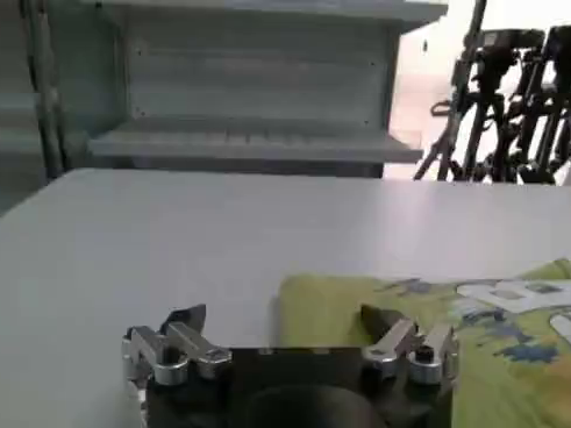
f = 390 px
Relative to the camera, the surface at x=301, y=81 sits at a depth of 1.34 m.
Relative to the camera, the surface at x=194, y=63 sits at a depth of 1.28 m.
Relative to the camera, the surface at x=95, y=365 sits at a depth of 0.21 m.
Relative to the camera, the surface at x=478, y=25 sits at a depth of 0.89 m.
